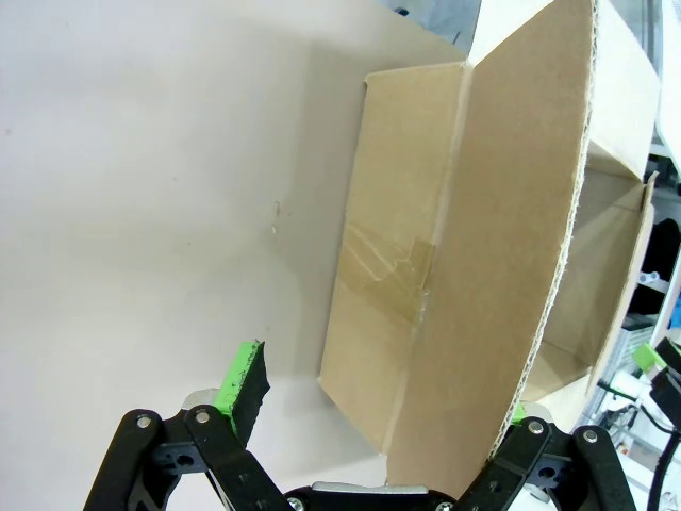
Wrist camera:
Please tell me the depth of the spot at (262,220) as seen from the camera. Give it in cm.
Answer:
26 centimetres
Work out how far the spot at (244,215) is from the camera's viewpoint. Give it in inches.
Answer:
10 inches
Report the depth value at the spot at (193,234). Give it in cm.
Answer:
24 centimetres
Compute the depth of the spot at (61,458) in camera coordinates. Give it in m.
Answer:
0.22 metres
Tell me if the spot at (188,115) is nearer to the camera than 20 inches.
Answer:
yes
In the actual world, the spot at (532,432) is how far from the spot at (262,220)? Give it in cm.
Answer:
21 centimetres
